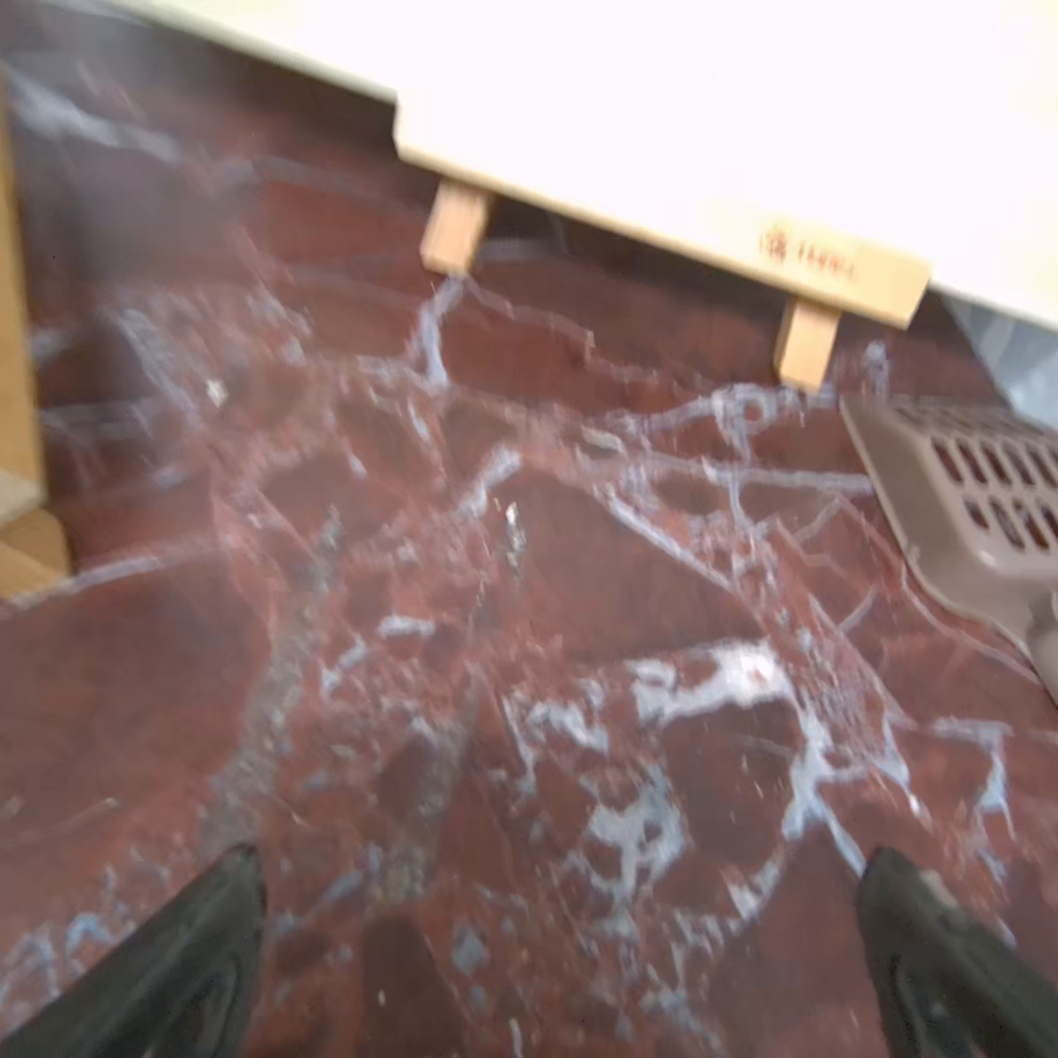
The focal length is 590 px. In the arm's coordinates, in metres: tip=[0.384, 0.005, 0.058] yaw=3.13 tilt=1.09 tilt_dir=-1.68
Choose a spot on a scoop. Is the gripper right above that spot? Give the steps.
Scoop: at (1013, 531)
Spot straight below the gripper: (516, 905)
Error right in the image ≈ 0.166 m
Error up in the image ≈ 0.108 m
Image right, in the arm's axes = (cos(yaw), sin(yaw)) = (cos(3.13), sin(3.13)) = (-1.000, 0.012)
Image up, in the arm's axes = (-sin(yaw), cos(yaw)) = (-0.012, -1.000)
Move = error right × image right + error up × image up = 0.166 × (-1.000, 0.012) + 0.108 × (-0.012, -1.000) = (-0.167, -0.106) m
Goal = tip + move = (0.384, 0.005) + (-0.167, -0.106) = (0.217, -0.101) m
Length of the move = √((-0.167)² + (-0.106)²) = 0.198 m
Lined up (within 0.02 m)? 0.198 ≥ 0.02, so no
